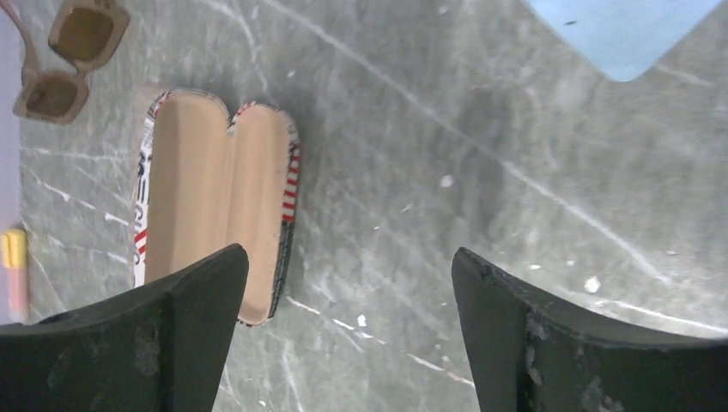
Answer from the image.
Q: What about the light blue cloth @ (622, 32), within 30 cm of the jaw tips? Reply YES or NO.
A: YES
